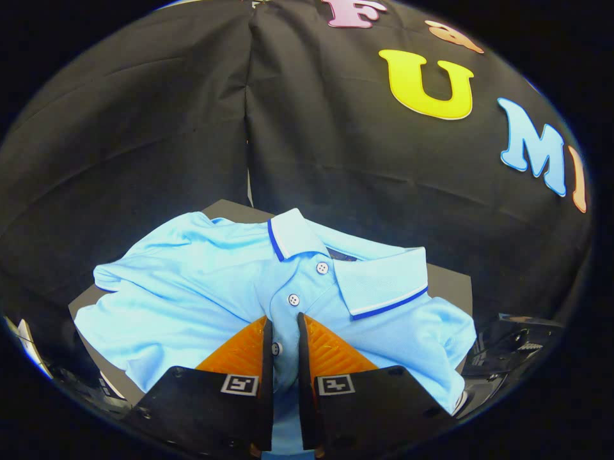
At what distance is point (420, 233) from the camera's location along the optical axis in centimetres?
69.0

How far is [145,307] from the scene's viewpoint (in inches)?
4.84

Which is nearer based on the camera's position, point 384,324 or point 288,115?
point 384,324

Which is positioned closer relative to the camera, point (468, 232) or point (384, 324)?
point (384, 324)

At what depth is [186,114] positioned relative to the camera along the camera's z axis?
0.470m

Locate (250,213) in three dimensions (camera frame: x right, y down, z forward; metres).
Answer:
(-0.084, -0.029, 0.306)

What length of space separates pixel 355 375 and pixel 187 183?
28.75 inches

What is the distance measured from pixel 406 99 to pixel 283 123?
1.436 feet

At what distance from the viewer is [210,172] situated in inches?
25.50

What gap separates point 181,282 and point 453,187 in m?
0.745

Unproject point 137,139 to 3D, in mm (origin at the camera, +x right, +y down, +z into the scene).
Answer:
(-484, -318, 404)

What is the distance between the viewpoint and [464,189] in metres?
0.532

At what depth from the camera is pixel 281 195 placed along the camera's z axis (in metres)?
0.843

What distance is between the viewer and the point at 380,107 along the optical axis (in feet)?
1.739

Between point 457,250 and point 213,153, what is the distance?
955mm

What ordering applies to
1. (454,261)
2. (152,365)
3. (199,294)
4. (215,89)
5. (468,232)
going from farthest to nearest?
(454,261) > (468,232) > (215,89) > (199,294) > (152,365)

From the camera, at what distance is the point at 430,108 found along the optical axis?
46.2cm

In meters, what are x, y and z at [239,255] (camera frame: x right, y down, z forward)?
(-0.063, 0.028, 0.189)

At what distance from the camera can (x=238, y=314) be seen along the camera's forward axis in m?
0.142

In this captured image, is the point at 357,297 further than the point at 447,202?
No

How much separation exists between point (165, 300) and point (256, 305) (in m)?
0.079

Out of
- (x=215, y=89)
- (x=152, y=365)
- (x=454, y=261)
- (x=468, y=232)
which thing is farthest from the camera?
(x=454, y=261)

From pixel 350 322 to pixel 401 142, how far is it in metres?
0.652
